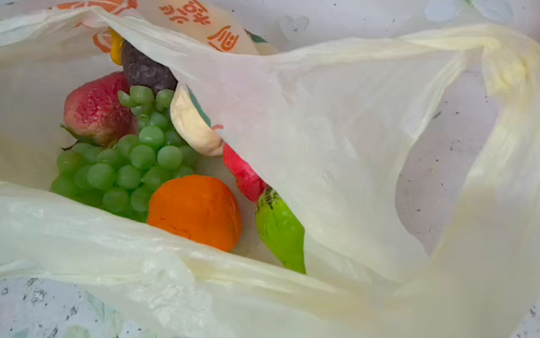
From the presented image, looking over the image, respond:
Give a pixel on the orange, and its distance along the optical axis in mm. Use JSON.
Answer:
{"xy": [195, 212], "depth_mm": 286}

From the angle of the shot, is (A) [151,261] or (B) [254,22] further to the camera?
(B) [254,22]

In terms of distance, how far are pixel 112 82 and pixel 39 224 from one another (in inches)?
6.98

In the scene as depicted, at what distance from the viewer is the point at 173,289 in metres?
0.21

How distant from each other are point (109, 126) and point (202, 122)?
9.9 cm

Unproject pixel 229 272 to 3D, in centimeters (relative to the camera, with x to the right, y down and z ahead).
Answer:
(-1.7, 4.7, 19.6)

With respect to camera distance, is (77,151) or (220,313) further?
(77,151)

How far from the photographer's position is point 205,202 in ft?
0.95

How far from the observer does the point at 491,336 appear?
15.7 centimetres

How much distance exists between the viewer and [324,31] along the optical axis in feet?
1.29

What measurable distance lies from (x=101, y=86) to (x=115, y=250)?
0.671 feet

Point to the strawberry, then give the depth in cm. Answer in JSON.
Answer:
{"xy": [92, 109], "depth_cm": 36.6}

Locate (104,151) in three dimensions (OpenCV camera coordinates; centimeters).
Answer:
(-12.6, -1.4, 33.4)

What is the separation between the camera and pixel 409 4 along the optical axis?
0.37 m

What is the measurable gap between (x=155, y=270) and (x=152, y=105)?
0.18m

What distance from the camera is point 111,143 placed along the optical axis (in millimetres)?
372

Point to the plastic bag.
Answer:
(345, 152)

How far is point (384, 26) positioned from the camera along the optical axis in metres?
0.37

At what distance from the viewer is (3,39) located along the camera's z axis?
0.922 ft
